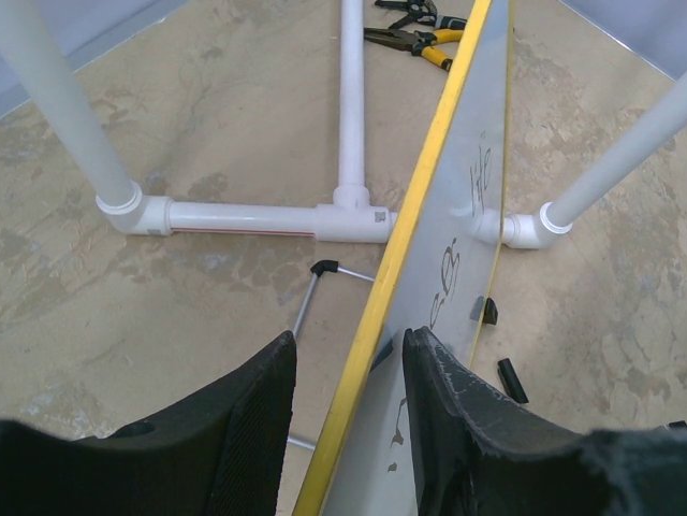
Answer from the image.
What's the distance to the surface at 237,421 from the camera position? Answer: 7.9 cm
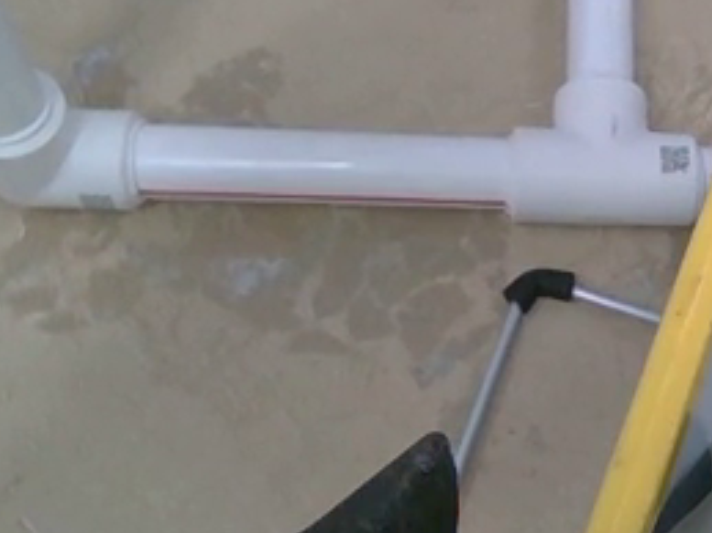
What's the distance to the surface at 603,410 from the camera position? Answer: 40.4 cm
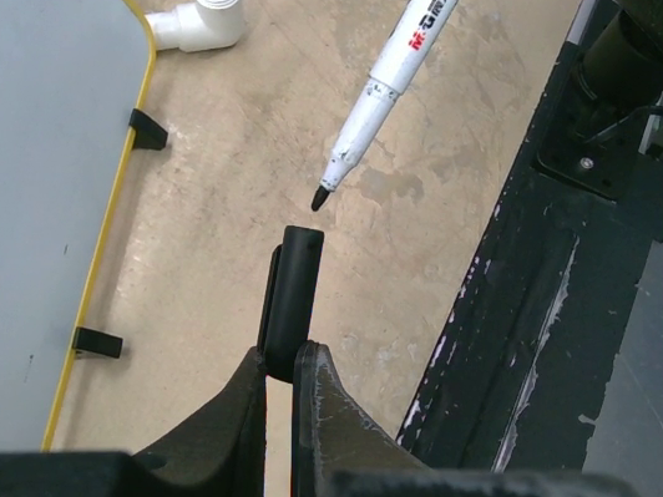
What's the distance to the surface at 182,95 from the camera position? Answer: 40.1 cm
